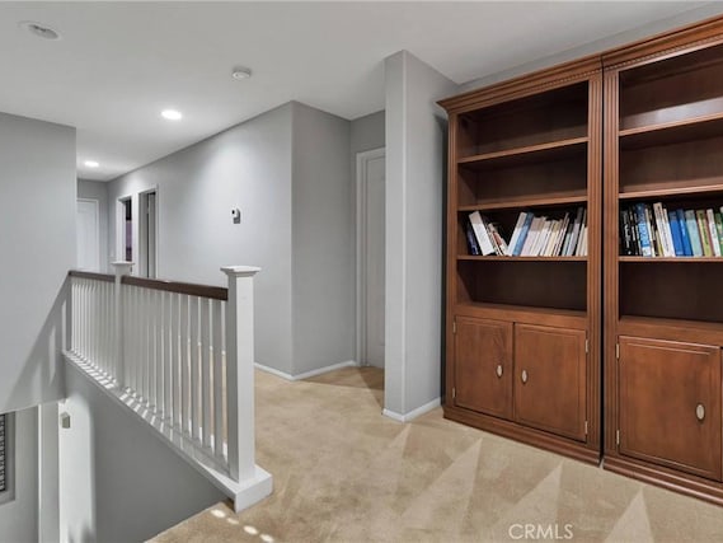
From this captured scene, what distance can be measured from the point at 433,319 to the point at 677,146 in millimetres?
1718

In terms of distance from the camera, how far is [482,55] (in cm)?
258

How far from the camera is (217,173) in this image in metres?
4.36

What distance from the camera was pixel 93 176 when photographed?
643 centimetres

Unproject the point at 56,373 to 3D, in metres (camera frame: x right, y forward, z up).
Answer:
(-3.00, 4.03, -1.00)

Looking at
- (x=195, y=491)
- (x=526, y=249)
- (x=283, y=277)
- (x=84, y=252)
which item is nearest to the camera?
(x=195, y=491)

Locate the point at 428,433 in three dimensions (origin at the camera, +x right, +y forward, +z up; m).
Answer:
(0.41, 2.43, -0.98)

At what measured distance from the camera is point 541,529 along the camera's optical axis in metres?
1.57

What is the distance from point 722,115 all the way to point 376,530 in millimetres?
2296

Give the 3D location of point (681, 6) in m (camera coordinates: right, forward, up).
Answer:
(1.66, 2.04, 1.37)

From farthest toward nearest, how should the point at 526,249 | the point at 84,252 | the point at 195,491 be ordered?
1. the point at 84,252
2. the point at 526,249
3. the point at 195,491

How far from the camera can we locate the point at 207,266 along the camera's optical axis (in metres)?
4.54

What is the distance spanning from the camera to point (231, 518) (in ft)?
5.47

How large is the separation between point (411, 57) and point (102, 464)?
3.70 metres

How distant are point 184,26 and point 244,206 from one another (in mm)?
1856

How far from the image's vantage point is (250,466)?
5.90 feet

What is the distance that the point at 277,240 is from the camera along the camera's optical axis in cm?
361

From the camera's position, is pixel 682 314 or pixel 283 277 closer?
pixel 682 314

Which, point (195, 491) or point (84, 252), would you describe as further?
point (84, 252)

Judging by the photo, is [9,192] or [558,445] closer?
[558,445]

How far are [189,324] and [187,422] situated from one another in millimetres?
533

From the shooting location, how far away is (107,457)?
300 cm

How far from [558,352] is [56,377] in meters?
4.52
